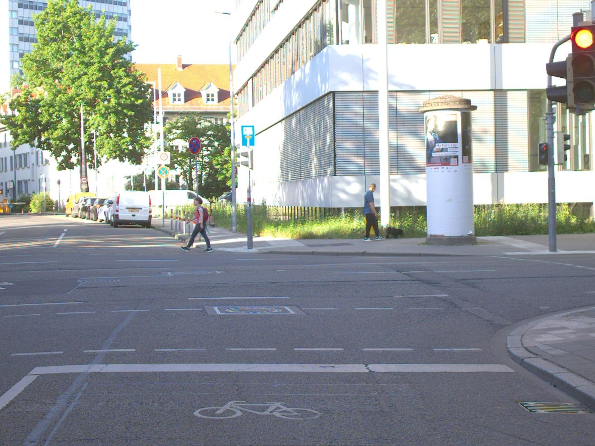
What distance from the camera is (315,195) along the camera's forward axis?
182 ft

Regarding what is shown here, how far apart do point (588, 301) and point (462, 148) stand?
18.3 metres

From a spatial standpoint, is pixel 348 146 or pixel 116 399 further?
pixel 348 146

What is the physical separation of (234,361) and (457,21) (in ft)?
122

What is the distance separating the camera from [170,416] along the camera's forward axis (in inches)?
355

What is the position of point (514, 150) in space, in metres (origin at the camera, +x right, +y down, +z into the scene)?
(8.14, -2.70, 47.79)

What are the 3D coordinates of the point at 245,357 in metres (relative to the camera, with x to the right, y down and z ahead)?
(-0.50, 1.29, 12.35)

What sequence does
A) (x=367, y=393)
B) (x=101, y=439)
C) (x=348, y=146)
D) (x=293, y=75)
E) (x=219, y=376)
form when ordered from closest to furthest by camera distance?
1. (x=101, y=439)
2. (x=367, y=393)
3. (x=219, y=376)
4. (x=348, y=146)
5. (x=293, y=75)

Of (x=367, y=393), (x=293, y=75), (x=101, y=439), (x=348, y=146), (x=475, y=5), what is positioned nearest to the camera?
(x=101, y=439)

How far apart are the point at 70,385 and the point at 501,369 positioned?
3914 millimetres

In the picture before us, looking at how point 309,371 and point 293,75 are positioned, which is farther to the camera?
point 293,75

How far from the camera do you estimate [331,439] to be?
8.18 metres

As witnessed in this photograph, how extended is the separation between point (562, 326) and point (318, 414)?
21.1ft

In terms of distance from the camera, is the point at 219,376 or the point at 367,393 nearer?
the point at 367,393

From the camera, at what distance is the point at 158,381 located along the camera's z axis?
35.4ft

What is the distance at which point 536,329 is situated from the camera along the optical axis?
583 inches

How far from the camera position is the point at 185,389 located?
33.6 feet

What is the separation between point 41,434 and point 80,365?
125 inches

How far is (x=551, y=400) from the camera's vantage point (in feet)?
33.0

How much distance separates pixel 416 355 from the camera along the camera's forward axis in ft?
41.1

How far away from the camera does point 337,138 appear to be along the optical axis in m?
49.2

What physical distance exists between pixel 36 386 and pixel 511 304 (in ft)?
28.8

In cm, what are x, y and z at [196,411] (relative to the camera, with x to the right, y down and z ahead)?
(-73, 136, 925)
